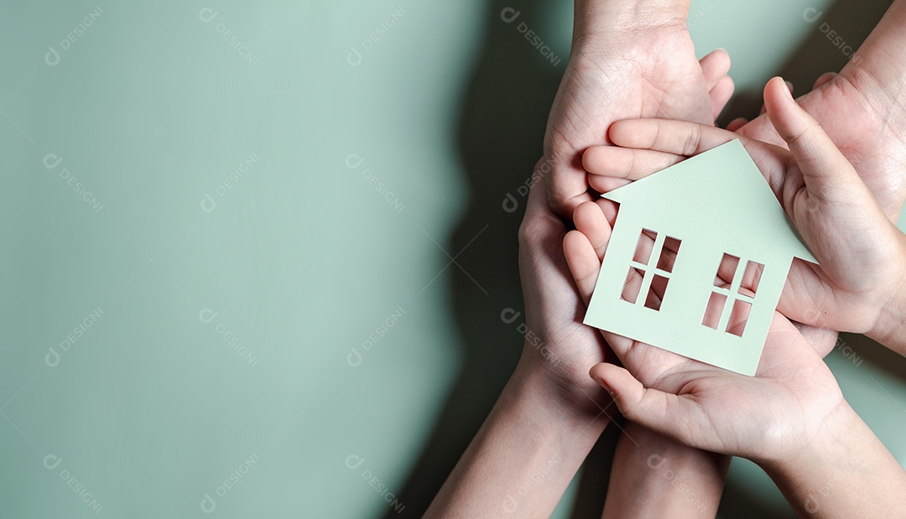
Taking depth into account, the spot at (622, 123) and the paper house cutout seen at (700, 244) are 0.067 metres apart.
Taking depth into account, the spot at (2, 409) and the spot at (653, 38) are 0.404 metres apart.
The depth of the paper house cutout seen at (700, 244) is 0.378 metres.
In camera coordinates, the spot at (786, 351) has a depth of 0.378 metres.
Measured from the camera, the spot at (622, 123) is 0.383 metres away.
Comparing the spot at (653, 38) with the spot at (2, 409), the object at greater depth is the spot at (2, 409).
